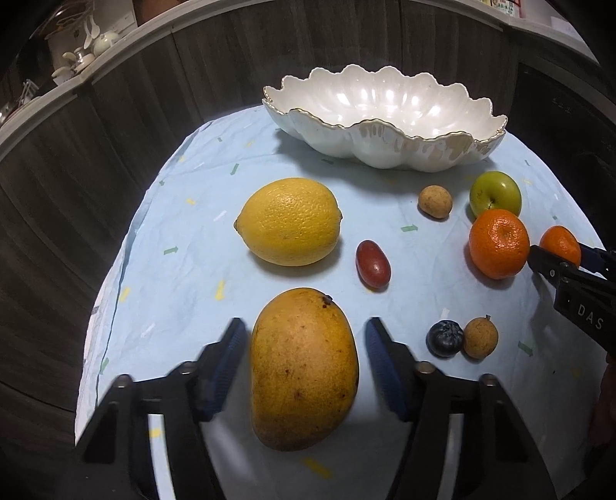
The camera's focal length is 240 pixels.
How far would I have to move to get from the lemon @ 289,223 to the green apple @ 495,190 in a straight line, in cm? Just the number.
15.3
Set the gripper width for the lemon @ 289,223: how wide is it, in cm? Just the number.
5.7
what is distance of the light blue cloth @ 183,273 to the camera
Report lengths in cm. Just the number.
16.0
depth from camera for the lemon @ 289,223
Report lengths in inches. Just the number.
4.7
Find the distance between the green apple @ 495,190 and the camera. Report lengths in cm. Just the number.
12.8
